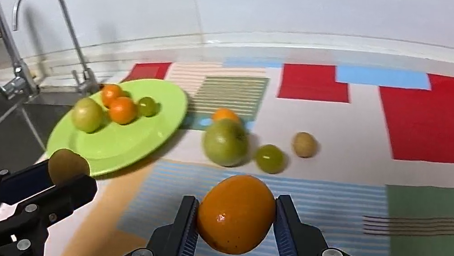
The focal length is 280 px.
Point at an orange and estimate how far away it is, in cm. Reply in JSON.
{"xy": [235, 215], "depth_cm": 10.2}
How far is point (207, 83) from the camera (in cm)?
45.0
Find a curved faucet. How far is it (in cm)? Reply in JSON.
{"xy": [87, 85], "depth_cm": 48.5}
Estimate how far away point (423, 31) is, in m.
0.355
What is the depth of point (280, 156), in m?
0.276
